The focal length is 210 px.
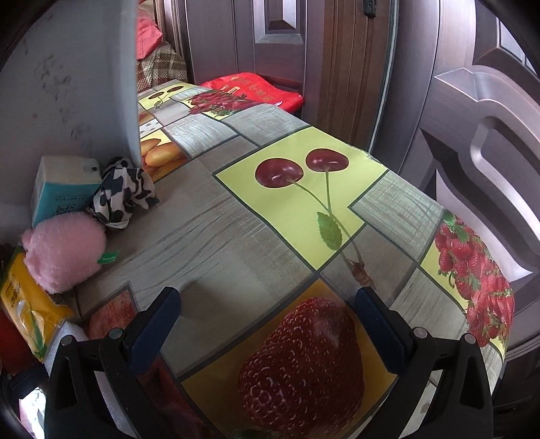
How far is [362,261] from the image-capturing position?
11.8 cm

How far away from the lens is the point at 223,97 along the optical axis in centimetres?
28.4

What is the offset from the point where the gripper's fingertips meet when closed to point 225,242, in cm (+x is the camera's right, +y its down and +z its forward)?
(-2.9, -2.7, 0.2)

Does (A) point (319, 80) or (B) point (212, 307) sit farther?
(A) point (319, 80)

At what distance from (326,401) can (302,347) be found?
0.03m

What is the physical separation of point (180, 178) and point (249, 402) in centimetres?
17.6

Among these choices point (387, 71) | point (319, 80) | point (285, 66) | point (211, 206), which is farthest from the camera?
point (285, 66)

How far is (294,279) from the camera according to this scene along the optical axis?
11.5 centimetres

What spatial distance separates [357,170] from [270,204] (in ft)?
0.28

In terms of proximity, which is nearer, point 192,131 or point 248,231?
point 248,231

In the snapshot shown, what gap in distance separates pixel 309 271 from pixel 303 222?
3.5 centimetres

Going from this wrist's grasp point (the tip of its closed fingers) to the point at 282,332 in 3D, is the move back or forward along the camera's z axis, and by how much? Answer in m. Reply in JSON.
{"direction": "back", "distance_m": 0.031}

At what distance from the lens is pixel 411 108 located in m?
0.28

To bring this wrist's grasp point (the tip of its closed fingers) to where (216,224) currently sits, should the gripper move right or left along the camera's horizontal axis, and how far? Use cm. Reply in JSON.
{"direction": "left", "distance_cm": 3.7}

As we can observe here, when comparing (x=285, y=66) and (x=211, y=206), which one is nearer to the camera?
(x=211, y=206)

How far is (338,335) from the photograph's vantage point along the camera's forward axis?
0.10m

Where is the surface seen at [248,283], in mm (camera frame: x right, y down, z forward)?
(-11, 31, 114)

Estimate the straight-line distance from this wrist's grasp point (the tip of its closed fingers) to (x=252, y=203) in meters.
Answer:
0.06

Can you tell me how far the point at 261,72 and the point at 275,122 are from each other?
0.50m

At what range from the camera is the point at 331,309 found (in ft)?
0.34

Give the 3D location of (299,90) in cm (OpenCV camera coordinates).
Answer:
(8.7, -38.2, 47.7)

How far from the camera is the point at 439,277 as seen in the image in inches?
4.08

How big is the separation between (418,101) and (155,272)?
1.546 feet

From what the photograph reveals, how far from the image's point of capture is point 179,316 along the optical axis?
0.10 m

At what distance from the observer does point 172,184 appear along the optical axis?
0.17 metres

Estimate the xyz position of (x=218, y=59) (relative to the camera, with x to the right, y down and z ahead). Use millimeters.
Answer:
(-173, -582, 525)

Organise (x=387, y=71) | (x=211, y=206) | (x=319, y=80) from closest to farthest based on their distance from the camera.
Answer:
(x=211, y=206) < (x=387, y=71) < (x=319, y=80)
